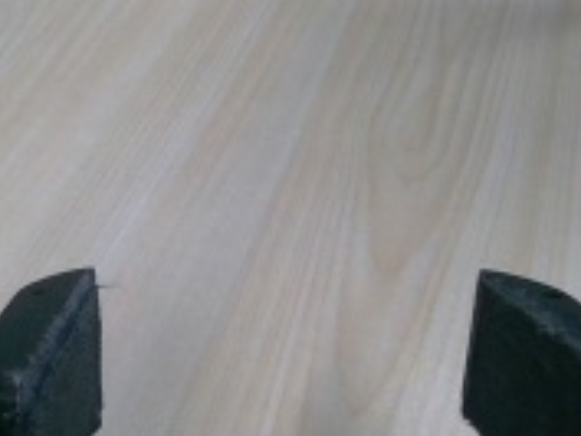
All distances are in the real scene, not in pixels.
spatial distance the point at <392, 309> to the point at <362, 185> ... 46 millimetres
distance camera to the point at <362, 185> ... 215 millimetres
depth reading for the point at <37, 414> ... 70 millimetres
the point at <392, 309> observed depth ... 183 millimetres
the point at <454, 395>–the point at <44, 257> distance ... 111 millimetres
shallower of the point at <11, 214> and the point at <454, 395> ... the point at <454, 395>
